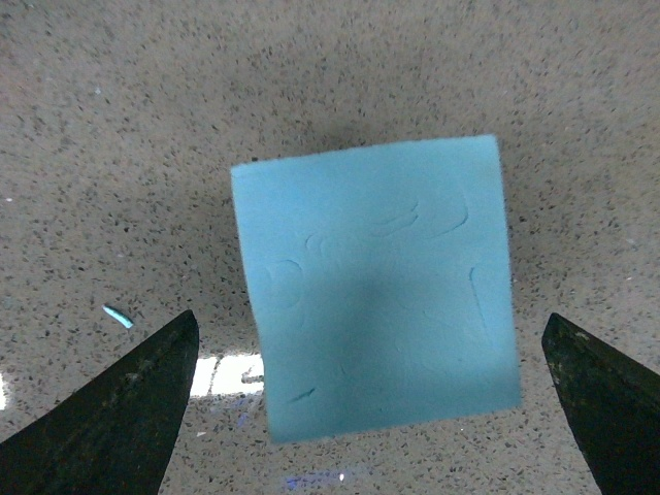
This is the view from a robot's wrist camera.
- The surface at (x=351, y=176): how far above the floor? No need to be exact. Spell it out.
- one hundred twenty millimetres
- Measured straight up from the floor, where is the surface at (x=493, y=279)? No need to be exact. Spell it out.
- one hundred twenty-one millimetres
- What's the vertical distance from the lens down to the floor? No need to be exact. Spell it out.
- two hundred eight millimetres
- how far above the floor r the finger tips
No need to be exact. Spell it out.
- one hundred seven millimetres
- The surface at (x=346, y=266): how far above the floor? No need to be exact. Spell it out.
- one hundred twenty-two millimetres
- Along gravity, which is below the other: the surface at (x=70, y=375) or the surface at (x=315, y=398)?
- the surface at (x=70, y=375)
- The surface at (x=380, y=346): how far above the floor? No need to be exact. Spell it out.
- one hundred twenty-two millimetres
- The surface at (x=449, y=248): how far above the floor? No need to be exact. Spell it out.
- one hundred twenty-one millimetres
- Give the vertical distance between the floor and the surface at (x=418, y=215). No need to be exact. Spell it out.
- one hundred twenty-one millimetres
